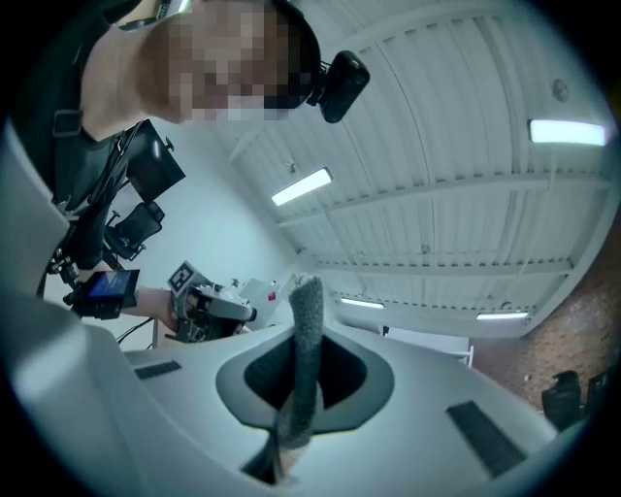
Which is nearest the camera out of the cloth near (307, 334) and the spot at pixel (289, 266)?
Going with the cloth near (307, 334).
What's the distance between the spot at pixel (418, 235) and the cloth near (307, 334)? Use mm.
Estimated: 2632 mm.
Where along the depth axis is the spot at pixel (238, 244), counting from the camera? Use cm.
Around 275.8 cm.
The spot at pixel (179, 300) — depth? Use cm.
It's 19.7 cm away.
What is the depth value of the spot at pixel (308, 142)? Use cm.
Maybe 188.3 cm.
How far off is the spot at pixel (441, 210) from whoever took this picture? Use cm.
Roughly 157.4 cm from the viewpoint.
